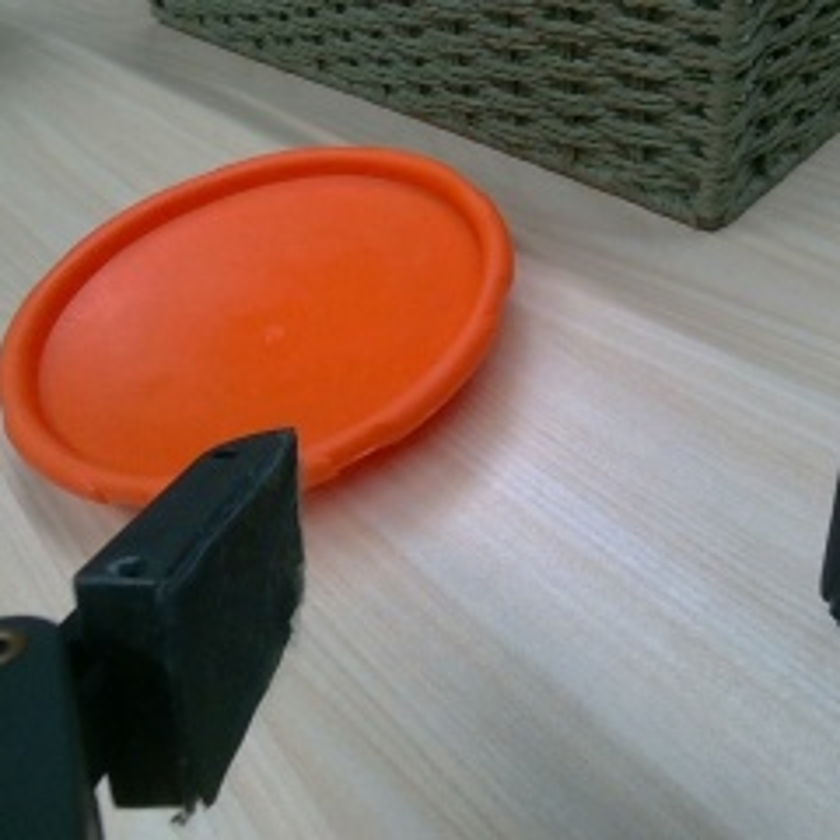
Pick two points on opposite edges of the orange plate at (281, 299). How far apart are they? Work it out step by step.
Real span ≈ 14.4 cm
Edges: (1, 349), (502, 298)
Span in pixels = √((502 − 1)² + (349 − 298)²) = 504 px
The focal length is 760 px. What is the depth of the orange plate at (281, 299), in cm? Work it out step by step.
Depth = focal length × real span / span in pixels = 760 × 14.4 / 504 = 21.7 cm
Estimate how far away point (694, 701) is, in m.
0.148
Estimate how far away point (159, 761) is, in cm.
6.7
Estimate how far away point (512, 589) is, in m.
0.170
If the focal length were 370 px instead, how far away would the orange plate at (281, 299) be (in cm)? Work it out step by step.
Depth = focal length × real span / span in pixels = 370 × 14.4 / 504 = 10.6 cm
